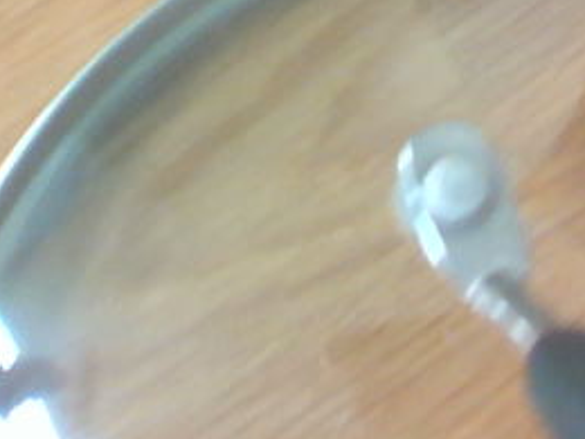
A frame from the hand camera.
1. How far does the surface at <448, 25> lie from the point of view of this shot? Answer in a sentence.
Looking through the camera, the surface at <448, 25> is about 6.6 in away.
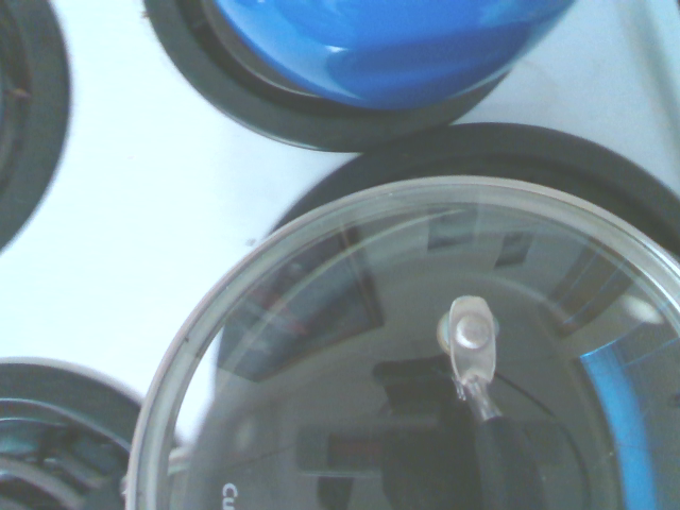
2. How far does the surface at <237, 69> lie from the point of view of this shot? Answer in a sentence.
Looking through the camera, the surface at <237, 69> is about 10.4 in away.
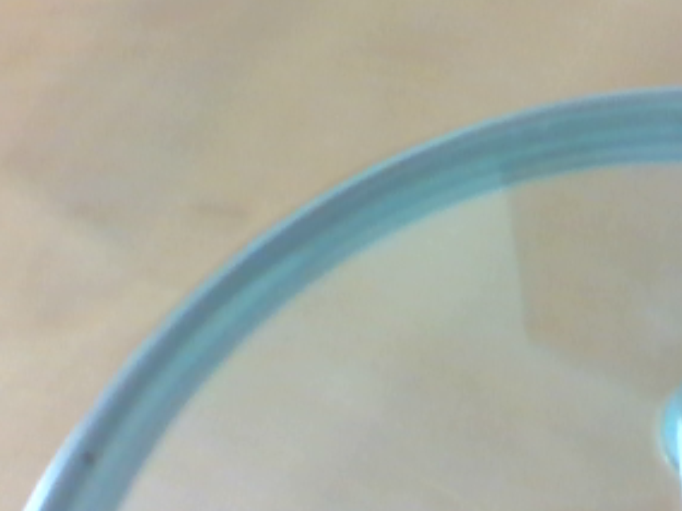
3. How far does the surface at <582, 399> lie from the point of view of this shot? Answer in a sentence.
Looking through the camera, the surface at <582, 399> is about 11.2 in away.
